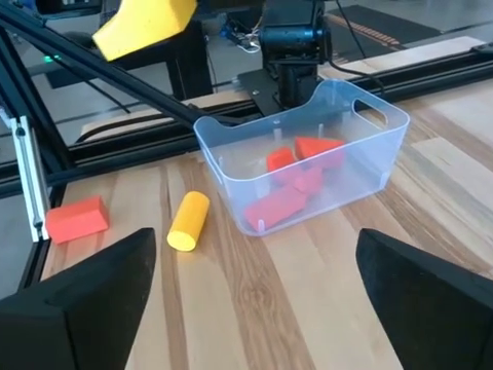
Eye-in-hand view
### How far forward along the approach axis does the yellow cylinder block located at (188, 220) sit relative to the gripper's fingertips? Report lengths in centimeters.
21.1

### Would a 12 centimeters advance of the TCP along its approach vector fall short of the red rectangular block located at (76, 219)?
Yes

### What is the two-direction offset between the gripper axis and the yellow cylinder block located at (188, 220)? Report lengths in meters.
left by 0.050, then down by 0.096

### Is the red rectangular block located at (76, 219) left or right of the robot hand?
left

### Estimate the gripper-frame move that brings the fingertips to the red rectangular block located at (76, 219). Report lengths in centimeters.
left by 17.6, then down by 10.6, then forward by 23.3

